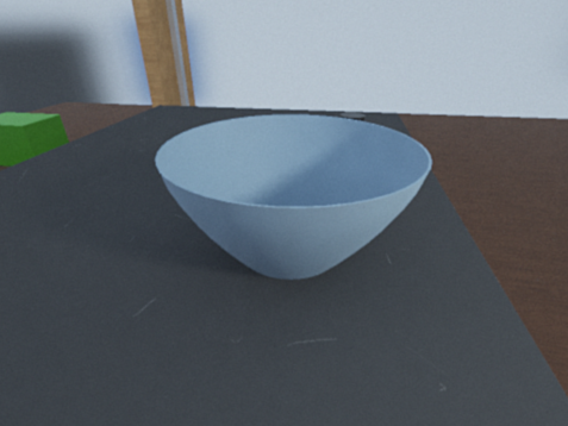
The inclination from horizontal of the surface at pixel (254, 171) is 59°.
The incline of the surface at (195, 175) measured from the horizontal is 63°.
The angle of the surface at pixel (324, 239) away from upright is 24°.
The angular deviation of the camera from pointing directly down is 60°.
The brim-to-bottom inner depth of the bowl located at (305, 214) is 114 mm.
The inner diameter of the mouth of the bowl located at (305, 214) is 240 mm.
